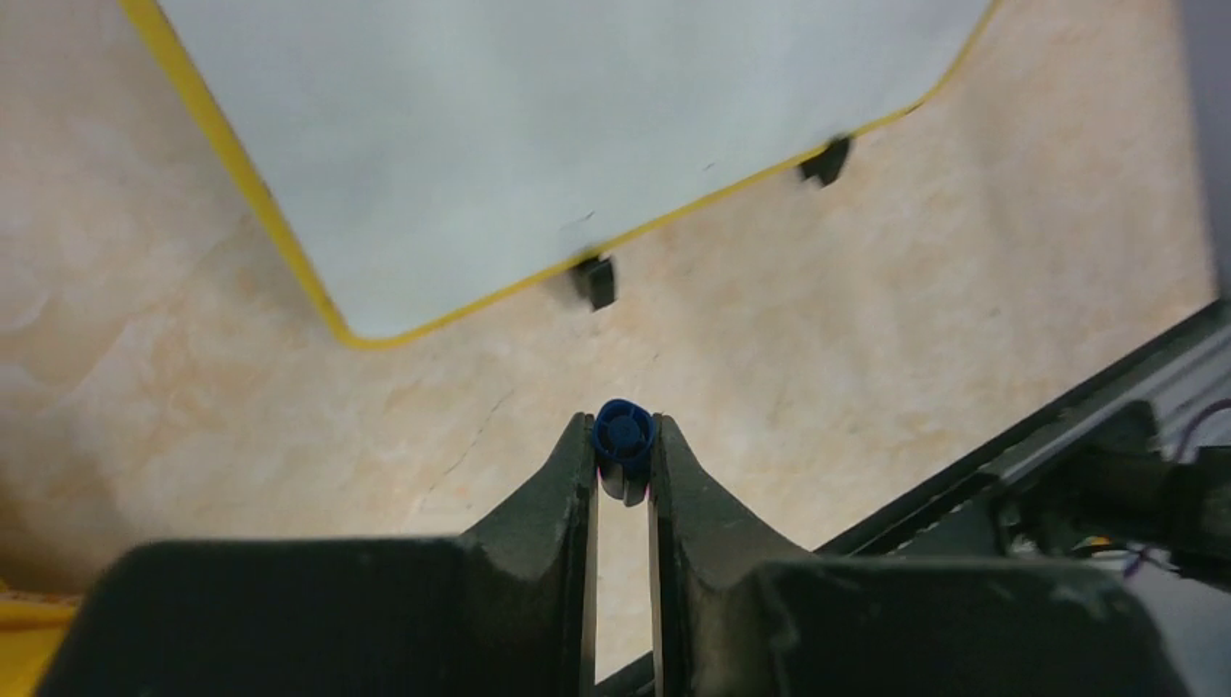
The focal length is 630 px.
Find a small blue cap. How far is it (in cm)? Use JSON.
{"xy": [626, 429], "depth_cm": 12.3}
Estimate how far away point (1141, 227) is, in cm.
51.3
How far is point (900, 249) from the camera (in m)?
0.401
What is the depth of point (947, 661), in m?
0.032
